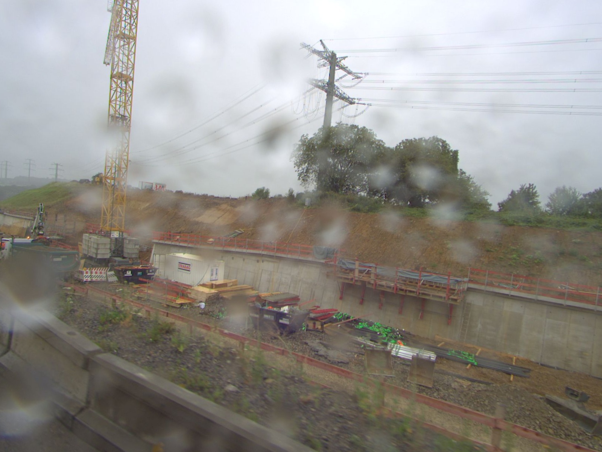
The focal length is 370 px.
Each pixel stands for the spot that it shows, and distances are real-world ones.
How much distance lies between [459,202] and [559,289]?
29.2 m

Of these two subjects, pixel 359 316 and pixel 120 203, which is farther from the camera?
pixel 120 203

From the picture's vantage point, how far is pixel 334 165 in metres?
66.1

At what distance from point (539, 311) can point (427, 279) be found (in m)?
7.61

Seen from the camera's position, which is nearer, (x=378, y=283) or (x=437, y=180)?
(x=378, y=283)

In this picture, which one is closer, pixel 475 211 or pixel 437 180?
pixel 475 211

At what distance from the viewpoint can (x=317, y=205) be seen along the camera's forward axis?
51062mm

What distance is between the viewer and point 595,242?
32440 millimetres

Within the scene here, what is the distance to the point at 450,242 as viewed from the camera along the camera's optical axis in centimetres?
3646

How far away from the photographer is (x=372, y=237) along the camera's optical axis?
4045 cm

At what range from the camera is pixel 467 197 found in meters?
51.2

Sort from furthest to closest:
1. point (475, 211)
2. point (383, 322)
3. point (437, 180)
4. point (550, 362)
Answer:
1. point (437, 180)
2. point (475, 211)
3. point (383, 322)
4. point (550, 362)

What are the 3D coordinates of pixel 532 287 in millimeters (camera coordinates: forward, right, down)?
(29114, 17791, 4553)

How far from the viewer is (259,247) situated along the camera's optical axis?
43841 mm

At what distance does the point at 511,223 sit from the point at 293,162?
36.8 metres

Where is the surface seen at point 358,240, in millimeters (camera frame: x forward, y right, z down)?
(40391, 6122, 1496)

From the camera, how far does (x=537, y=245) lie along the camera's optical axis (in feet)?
109

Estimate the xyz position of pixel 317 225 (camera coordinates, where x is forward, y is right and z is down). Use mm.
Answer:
(46054, 2015, -50)

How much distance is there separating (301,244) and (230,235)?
15.4 metres

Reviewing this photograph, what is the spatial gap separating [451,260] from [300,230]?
59.9 ft

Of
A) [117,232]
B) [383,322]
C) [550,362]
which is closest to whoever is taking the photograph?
[550,362]

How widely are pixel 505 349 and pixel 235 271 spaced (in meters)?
26.8

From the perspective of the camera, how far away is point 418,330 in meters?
30.0
